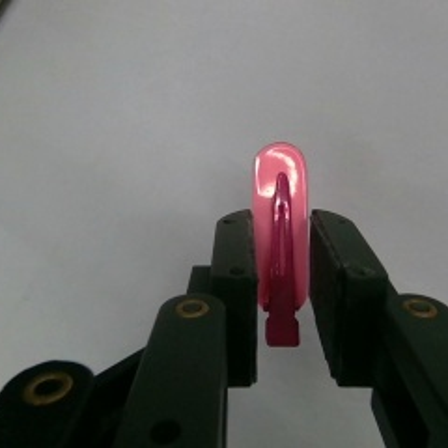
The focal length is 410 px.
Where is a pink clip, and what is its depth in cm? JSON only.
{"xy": [280, 183], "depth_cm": 9.4}
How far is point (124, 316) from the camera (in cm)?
14.7
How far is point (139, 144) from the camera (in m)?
0.151
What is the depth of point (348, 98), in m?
0.146
